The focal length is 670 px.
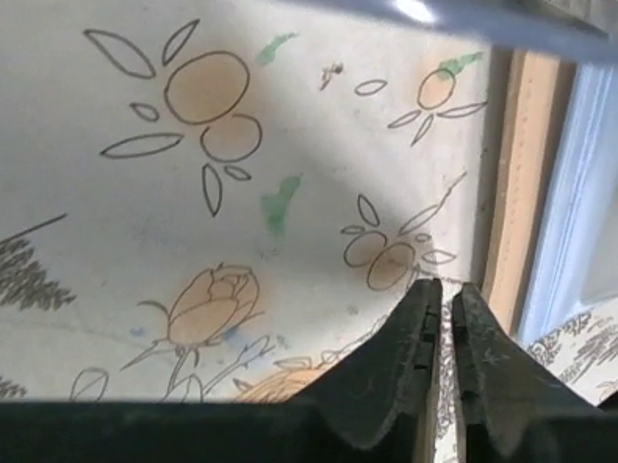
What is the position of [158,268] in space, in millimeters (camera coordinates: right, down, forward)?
(-24, 6, 121)

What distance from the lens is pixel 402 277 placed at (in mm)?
152

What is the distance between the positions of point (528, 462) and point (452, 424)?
0.174 metres

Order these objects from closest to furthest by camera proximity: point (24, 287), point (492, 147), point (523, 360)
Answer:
point (523, 360)
point (24, 287)
point (492, 147)

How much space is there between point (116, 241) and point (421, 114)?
57 millimetres

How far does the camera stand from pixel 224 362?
141mm

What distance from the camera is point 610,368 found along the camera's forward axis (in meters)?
0.241

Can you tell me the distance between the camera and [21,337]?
0.117m

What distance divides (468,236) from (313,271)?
4.0cm

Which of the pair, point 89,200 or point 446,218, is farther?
point 446,218

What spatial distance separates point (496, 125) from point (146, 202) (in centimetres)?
7.0

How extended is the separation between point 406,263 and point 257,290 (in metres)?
0.035

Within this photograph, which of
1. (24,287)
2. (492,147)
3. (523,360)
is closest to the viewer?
(523,360)

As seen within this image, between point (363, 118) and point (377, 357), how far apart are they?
0.045 meters

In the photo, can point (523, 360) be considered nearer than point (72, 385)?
Yes

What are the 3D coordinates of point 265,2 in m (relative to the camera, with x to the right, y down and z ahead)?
(-0.006, -0.033, 0.100)

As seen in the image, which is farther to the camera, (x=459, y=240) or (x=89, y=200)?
(x=459, y=240)

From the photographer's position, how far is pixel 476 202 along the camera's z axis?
0.148 metres

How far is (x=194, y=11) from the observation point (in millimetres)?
97

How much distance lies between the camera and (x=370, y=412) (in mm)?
77

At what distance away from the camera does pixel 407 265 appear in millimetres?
150

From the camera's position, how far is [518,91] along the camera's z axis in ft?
0.428

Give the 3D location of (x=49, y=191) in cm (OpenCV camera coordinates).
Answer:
(-3.6, -0.6, 10.5)
